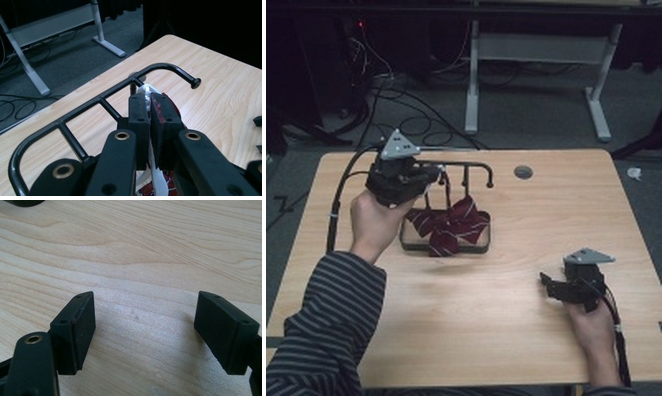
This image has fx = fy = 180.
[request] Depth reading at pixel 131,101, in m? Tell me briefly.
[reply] Pixel 131,101 has a depth from the camera of 0.103 meters.
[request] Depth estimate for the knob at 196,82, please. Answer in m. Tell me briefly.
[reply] From where the picture was taken, the knob at 196,82 is about 0.188 meters away.
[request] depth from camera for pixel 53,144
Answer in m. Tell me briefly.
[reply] From the lens, pixel 53,144 is about 0.358 meters away.
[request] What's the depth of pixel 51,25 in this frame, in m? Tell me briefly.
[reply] Pixel 51,25 sits 1.453 meters from the camera.
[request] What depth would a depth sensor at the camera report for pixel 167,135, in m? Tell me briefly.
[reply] The camera sees pixel 167,135 at a depth of 0.078 meters.
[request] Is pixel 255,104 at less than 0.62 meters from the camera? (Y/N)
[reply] Y
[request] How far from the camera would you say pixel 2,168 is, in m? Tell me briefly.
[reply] Looking through the camera, pixel 2,168 is about 0.328 meters away.
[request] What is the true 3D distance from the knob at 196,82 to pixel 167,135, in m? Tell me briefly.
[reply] Between the knob at 196,82 and pixel 167,135, the distance is 0.126 meters.
